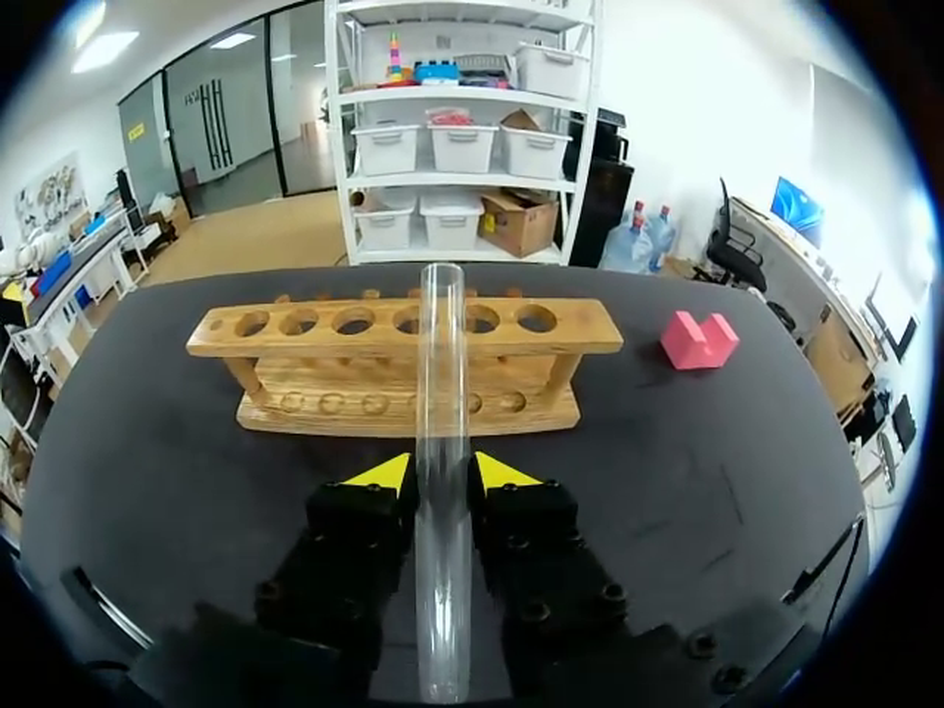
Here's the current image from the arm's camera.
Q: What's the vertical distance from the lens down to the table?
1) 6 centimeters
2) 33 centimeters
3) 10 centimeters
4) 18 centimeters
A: 4
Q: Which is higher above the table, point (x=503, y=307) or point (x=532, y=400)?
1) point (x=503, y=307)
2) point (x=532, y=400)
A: 1
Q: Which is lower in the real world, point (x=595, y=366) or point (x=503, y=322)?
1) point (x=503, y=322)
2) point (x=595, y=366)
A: 2
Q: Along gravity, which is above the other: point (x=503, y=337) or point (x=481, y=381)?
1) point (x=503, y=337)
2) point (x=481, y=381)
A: 1
